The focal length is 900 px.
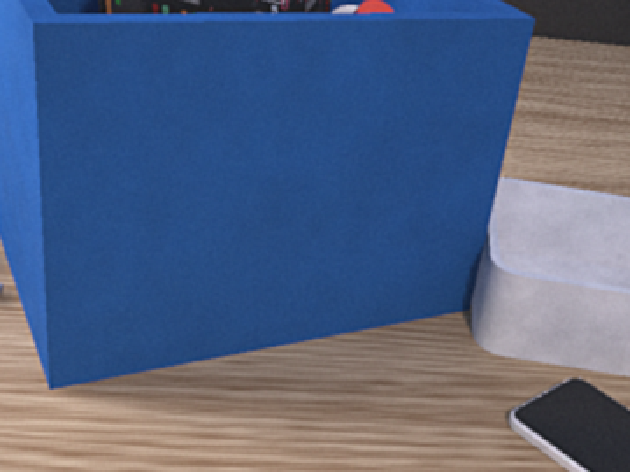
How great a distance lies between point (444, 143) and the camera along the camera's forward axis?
22.74 inches

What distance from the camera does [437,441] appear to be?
0.54m

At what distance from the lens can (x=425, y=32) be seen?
530 millimetres

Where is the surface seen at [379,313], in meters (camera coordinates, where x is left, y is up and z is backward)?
(-0.046, -0.054, -0.627)

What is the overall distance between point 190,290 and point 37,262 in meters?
0.09

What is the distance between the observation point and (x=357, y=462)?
0.51m

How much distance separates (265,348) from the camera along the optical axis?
0.60 metres

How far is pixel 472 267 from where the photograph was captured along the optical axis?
645 millimetres

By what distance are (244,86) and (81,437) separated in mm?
214

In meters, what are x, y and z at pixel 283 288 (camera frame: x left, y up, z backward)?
(0.020, -0.034, -0.580)

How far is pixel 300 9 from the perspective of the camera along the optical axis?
0.52m

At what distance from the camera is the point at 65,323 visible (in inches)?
20.65

